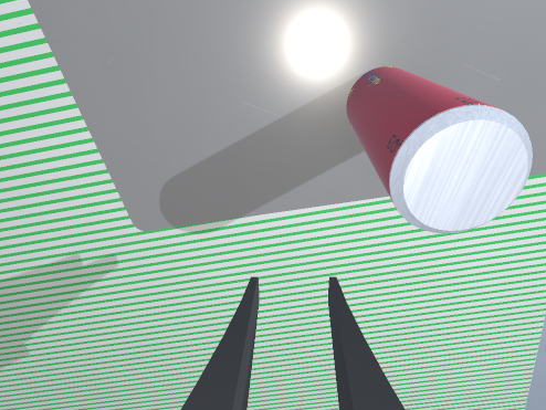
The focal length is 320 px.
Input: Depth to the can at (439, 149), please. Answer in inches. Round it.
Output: ~4 in.
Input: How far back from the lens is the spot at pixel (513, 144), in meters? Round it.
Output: ~0.11 m.
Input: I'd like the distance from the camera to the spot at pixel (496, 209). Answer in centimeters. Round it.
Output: ~12 cm.
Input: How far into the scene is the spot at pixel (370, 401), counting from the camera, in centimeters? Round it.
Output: ~7 cm.
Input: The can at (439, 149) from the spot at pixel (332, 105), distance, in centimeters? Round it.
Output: ~14 cm.
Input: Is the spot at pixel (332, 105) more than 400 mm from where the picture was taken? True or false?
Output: False.
